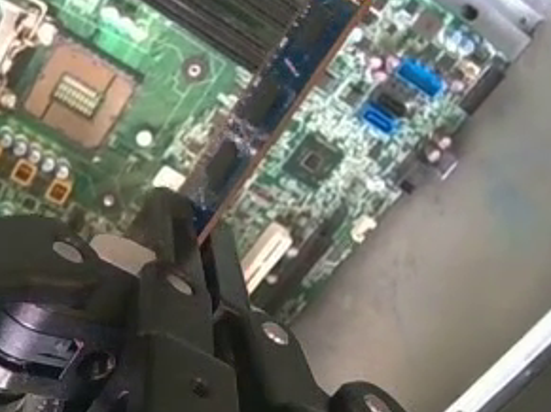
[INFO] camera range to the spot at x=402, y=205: 380 mm.
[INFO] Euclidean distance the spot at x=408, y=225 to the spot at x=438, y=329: 68 mm.
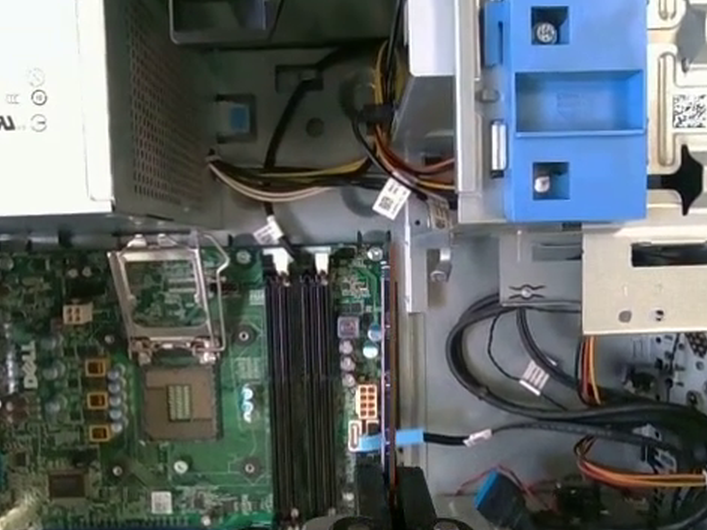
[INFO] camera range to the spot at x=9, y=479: 329 mm.
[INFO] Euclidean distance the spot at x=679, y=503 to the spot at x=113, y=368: 297 mm.
